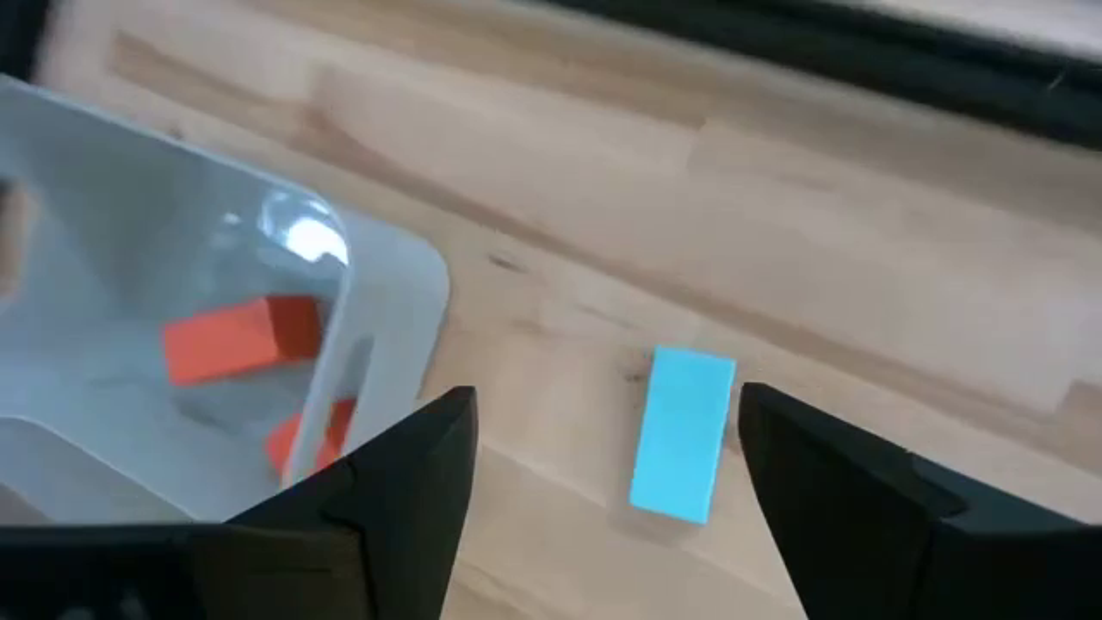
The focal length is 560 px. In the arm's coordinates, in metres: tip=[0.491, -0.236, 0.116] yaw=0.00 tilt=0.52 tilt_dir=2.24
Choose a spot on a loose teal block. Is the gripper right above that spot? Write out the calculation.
Loose teal block: pixel (684, 433)
Going straight down, the gripper lands at: (684, 371)
Offset right in the image ≈ 0.000 m
Offset up in the image ≈ -0.023 m
Image right, in the arm's axes = (cos(yaw), sin(yaw)) = (cos(0.00), sin(0.00)) = (1.000, 0.000)
Image up, in the arm's axes = (-sin(yaw), cos(yaw)) = (0.000, 1.000)
Move = offset right × image right + offset up × image up = 0.000 × (1.000, 0.000) + (-0.023) × (0.000, 1.000) = (0.000, -0.023) m
Goal = tip + move = (0.491, -0.236) + (0.000, -0.023) = (0.491, -0.259) m
Length of the move = √(0.000² + (-0.023)²) = 0.023 m
Lined up (within 0.02 m)? 0.023 ≥ 0.02, so no
